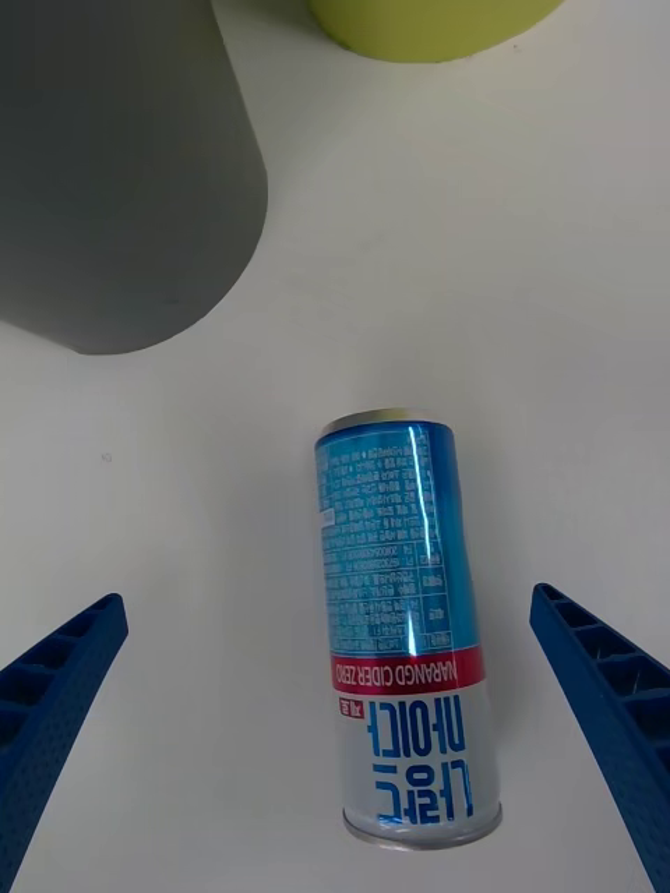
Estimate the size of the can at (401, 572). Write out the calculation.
Physical size ≈ 13.3 cm
Edges: (387, 411), (425, 849)
Size in the image = sqrt((425 - 387)^2 + (849 - 411)^2) = 440 px
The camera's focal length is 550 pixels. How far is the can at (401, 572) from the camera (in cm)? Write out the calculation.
Depth = focal length * physical size / size in the image = 550 * 13.3 / 440 = 16.6 cm
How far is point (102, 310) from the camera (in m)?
0.234
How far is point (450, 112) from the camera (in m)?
0.271
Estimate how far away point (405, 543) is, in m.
0.178
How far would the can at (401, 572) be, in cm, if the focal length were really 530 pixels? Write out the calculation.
Depth = focal length * physical size / size in the image = 530 * 13.3 / 440 = 16.0 cm
